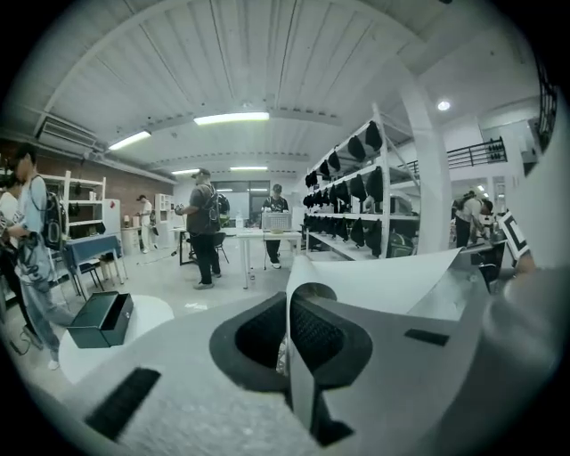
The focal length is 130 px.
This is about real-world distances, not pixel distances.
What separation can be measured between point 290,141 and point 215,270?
3399mm

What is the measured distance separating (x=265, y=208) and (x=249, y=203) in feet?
9.701

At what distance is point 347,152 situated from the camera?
1556mm

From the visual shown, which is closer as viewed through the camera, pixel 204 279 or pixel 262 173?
pixel 204 279

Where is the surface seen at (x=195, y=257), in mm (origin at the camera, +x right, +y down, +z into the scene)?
(-2019, 703, 2690)

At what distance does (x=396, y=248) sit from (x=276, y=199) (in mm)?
2066

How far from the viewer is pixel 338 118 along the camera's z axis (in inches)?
81.87

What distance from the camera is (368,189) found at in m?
0.960

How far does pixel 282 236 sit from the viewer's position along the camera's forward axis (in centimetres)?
171.4

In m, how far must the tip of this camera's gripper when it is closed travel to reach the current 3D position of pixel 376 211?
1.427

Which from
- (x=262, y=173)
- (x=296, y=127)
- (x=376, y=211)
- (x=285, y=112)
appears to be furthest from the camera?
(x=262, y=173)

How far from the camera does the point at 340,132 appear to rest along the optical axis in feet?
8.353

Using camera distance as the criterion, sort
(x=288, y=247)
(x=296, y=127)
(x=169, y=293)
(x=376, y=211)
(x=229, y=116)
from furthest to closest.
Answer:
1. (x=288, y=247)
2. (x=296, y=127)
3. (x=229, y=116)
4. (x=169, y=293)
5. (x=376, y=211)

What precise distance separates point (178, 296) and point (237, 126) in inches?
127.32

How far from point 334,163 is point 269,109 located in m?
1.610

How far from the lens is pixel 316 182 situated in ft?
7.525

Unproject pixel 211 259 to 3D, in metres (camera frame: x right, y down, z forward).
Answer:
(-1.142, 0.514, 1.927)

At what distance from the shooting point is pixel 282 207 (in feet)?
8.346

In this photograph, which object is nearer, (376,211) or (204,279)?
(376,211)

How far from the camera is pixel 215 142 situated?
2.878 meters

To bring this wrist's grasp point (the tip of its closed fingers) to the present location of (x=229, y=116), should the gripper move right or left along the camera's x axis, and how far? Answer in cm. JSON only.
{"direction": "left", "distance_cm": 83.4}

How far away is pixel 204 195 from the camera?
5.089 feet

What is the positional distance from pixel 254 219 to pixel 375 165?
16.030ft

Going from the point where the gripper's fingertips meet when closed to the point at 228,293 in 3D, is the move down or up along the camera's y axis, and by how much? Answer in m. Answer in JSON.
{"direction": "down", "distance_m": 0.834}

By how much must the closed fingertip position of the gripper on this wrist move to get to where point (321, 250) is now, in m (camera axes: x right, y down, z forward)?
(0.996, 0.579, 3.353)

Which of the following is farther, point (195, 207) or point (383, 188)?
point (195, 207)

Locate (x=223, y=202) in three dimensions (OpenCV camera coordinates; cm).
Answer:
(-86.0, -34.4, 177.5)
